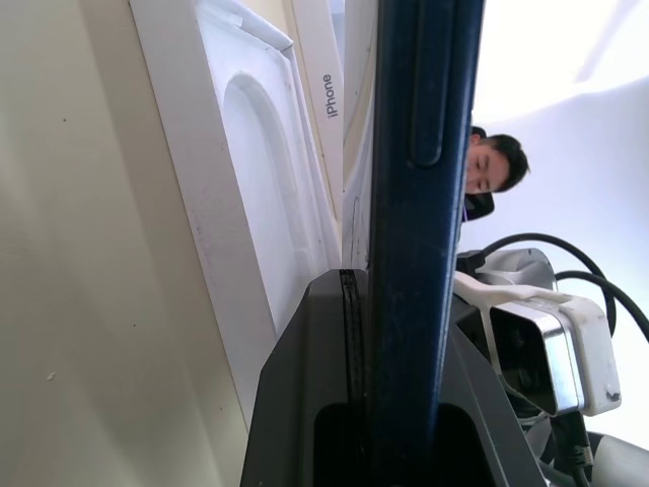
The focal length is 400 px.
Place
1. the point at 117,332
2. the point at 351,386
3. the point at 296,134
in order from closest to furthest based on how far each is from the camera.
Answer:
the point at 351,386
the point at 117,332
the point at 296,134

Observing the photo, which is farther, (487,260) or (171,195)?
(487,260)

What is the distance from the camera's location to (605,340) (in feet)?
0.476

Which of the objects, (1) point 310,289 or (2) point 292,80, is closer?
(1) point 310,289

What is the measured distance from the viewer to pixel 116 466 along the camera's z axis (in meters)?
0.105

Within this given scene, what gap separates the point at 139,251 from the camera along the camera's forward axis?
0.127 meters

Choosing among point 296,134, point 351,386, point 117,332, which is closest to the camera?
point 351,386

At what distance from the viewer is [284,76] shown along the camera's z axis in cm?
24.9

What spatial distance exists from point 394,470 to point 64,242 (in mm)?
96

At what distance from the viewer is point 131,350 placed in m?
0.115

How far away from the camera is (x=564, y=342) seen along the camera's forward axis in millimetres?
147

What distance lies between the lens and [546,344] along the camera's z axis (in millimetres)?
147

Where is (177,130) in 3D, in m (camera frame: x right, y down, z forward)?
(-0.052, -0.040, 0.139)

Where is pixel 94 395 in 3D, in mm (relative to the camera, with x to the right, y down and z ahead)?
(-60, 39, 102)

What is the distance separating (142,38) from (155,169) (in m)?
0.045

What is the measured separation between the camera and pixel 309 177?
27.3cm

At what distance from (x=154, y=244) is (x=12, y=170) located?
0.046 metres

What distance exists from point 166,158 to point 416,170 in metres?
0.111

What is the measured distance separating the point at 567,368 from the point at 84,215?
17.0cm

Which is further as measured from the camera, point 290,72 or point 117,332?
point 290,72

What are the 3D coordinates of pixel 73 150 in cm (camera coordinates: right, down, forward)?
(-7.1, -2.7, 11.1)

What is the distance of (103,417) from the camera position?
10.4 centimetres

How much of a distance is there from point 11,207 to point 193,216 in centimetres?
5.9
